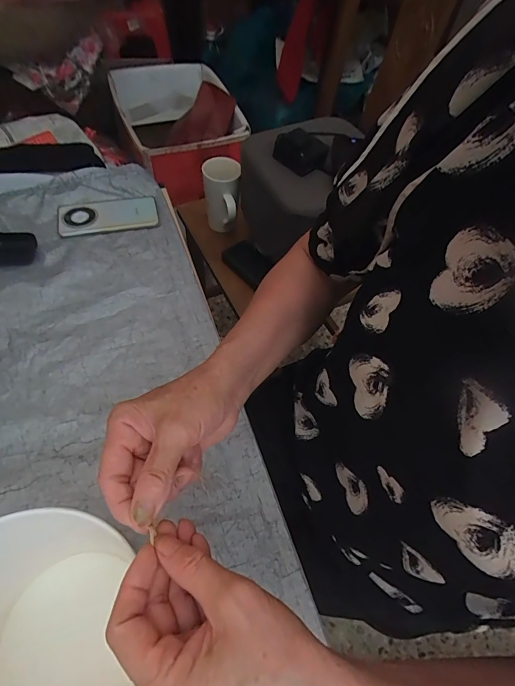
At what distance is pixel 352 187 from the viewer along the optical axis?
0.34 m

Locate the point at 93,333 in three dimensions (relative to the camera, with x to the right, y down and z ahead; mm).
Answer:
(-225, -12, 507)

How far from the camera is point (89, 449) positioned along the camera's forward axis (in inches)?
16.44

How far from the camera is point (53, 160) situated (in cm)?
98.5

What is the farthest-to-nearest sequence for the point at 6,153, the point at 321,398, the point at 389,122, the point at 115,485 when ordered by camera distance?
the point at 6,153
the point at 321,398
the point at 389,122
the point at 115,485

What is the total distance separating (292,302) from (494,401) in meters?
0.21

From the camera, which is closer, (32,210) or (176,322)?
(176,322)

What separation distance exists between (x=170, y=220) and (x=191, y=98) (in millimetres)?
1309

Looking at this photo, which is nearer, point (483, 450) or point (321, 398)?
point (483, 450)

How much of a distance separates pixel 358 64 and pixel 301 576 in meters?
2.09

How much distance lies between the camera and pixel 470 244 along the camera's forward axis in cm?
22.7

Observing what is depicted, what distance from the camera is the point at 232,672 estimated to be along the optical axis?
0.18 meters

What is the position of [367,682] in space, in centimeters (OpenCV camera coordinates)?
(5.9, 18.0, 19.1)

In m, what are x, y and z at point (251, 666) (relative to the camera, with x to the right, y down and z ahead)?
(-0.003, 0.162, 0.179)

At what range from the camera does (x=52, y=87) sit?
1086mm

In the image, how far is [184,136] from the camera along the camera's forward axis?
4.577 feet

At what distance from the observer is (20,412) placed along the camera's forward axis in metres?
0.43

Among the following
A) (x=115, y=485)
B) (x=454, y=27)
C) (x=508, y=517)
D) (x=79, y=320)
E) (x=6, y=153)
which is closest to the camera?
(x=508, y=517)

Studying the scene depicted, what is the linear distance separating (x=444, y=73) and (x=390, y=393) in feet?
0.70

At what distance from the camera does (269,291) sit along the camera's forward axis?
1.260 feet

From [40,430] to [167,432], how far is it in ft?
0.85

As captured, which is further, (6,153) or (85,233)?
(6,153)
